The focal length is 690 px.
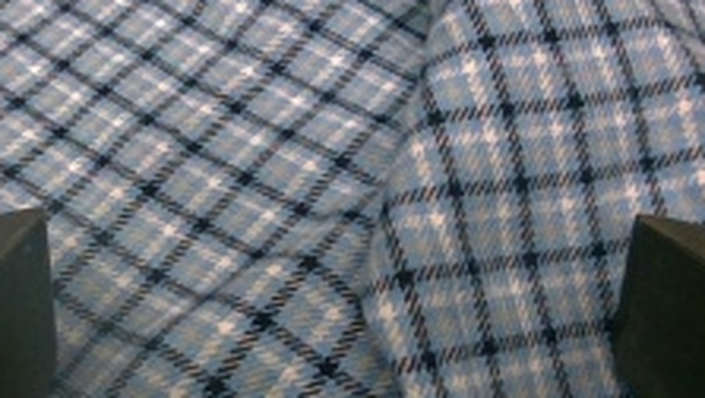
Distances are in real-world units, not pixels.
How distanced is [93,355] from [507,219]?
0.06m

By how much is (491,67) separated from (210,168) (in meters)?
0.05

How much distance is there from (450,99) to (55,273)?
0.06m

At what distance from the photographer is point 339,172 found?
0.376ft

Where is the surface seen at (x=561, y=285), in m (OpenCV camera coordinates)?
(0.029, 0.012, 0.101)

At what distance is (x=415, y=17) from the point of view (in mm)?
130

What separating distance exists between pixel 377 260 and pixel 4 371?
0.159ft

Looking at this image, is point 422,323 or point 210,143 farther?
point 210,143

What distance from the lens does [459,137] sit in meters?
0.10

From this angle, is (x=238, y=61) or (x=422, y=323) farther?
(x=238, y=61)

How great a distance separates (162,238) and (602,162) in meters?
0.07

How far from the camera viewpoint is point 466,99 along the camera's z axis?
101 millimetres

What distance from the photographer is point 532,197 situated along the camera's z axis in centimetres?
10.1

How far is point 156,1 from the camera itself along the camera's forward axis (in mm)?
129

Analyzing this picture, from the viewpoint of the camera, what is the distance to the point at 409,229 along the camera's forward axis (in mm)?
94

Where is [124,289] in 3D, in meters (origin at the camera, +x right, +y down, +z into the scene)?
(-0.035, 0.014, 0.101)

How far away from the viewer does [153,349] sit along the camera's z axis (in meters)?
0.09

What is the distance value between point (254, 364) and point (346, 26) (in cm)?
6.6

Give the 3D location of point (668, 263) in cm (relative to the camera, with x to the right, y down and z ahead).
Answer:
(3.5, 0.7, 8.0)

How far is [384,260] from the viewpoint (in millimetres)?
94
